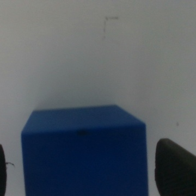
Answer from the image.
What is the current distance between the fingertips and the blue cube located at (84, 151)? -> The fingertips are 16 millimeters from the blue cube located at (84, 151).
